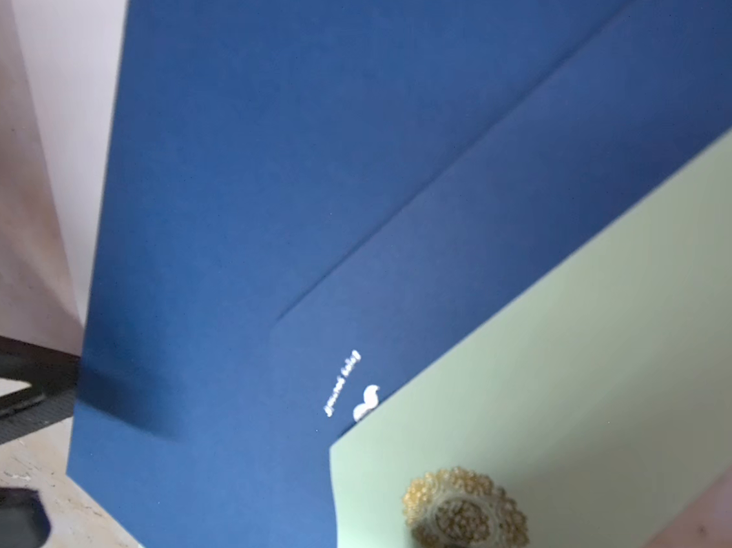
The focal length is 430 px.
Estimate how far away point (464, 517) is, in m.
0.090
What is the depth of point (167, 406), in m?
0.121
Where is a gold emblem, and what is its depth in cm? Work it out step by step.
Position in the image: (465, 519)
Endpoints: (402, 499), (528, 535)
Size in the image = sqrt((528 - 402)**2 + (535 - 499)**2) = 131 px
True size ~ 2.7 cm
Distance from the camera = focal length * true size / size in the image = 430 * 2.7 / 131 = 8.9 cm
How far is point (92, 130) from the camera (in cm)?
10.4
